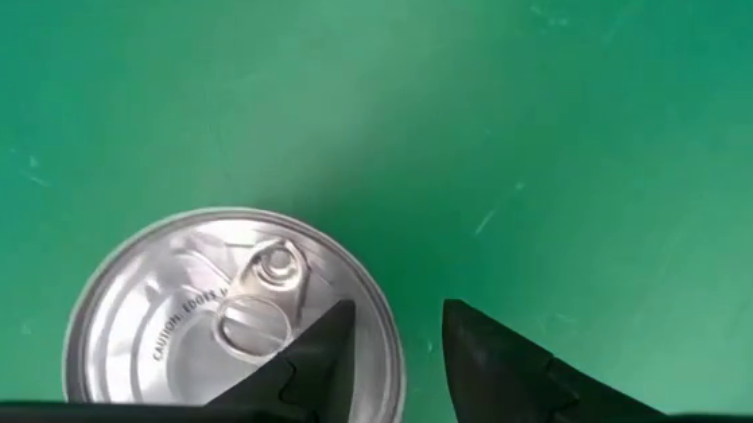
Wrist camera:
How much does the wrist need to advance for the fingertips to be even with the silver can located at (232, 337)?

About 0.011 meters along the axis.

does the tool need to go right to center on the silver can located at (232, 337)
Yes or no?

No.

